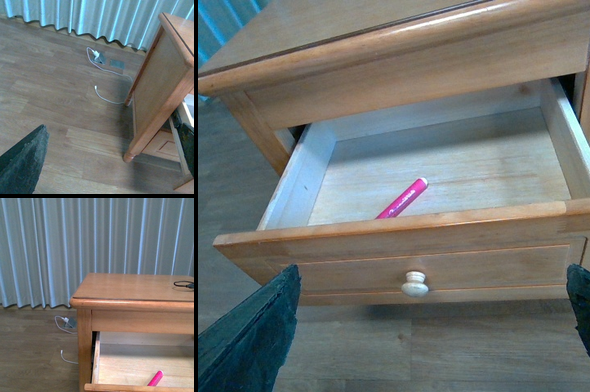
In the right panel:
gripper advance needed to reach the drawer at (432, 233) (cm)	13.5
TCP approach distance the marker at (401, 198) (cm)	28.6
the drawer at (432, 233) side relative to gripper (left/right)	right
